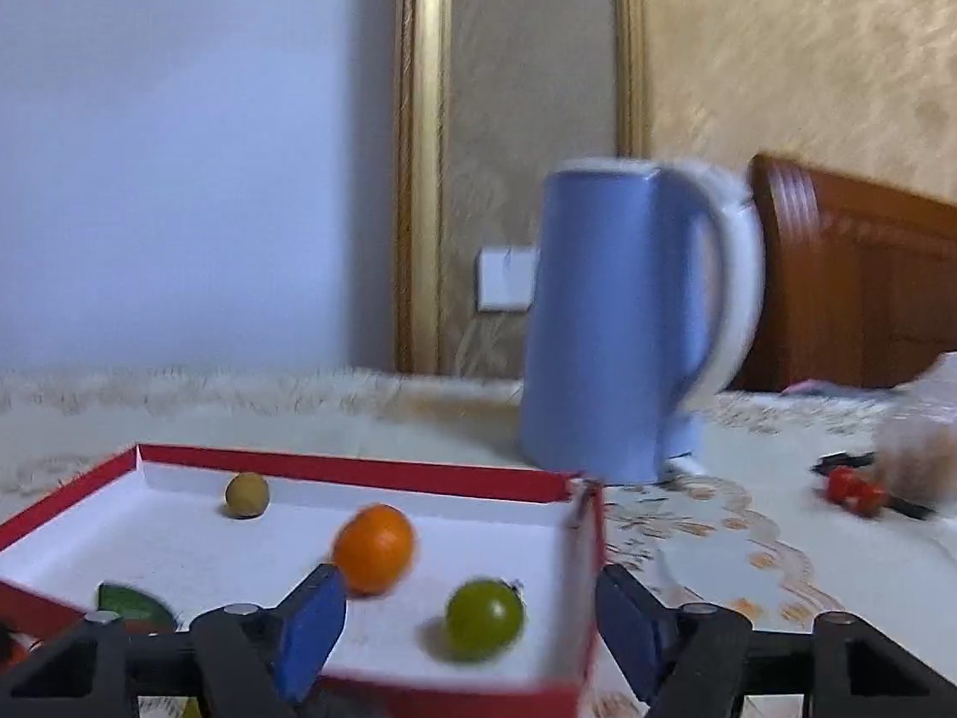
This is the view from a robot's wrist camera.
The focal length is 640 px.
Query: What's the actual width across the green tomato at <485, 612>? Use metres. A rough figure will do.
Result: 0.03 m
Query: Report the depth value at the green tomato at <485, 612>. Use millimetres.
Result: 255 mm
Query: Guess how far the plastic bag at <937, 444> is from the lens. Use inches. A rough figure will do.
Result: 14 in
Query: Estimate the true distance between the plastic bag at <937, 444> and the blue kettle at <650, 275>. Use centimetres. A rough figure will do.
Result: 24 cm
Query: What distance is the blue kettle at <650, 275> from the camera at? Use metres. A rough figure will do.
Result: 0.42 m
